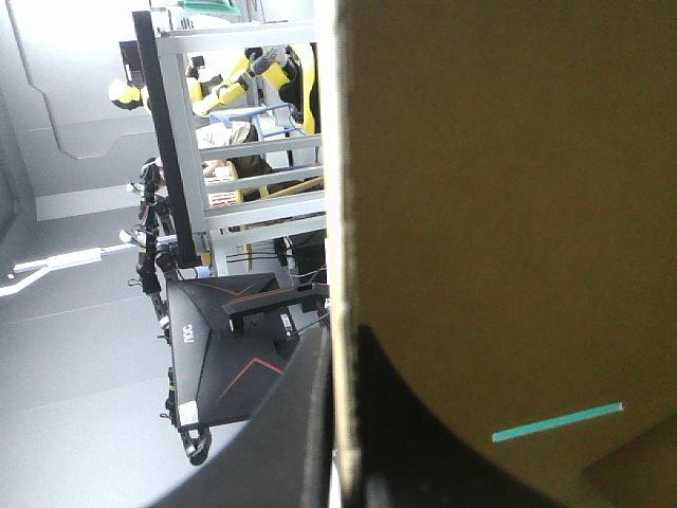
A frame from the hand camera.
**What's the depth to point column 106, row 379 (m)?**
3.165

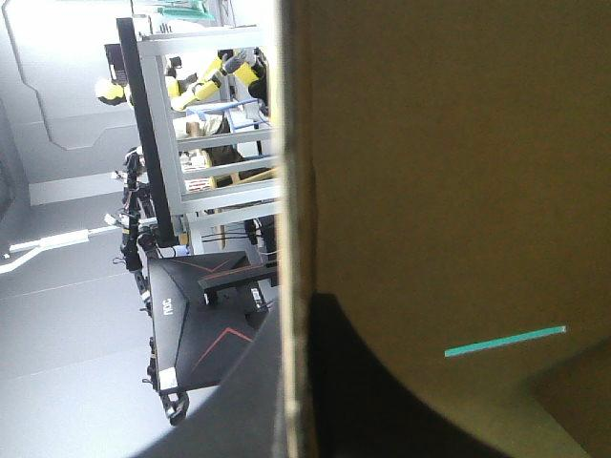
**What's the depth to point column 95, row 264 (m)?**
3.929

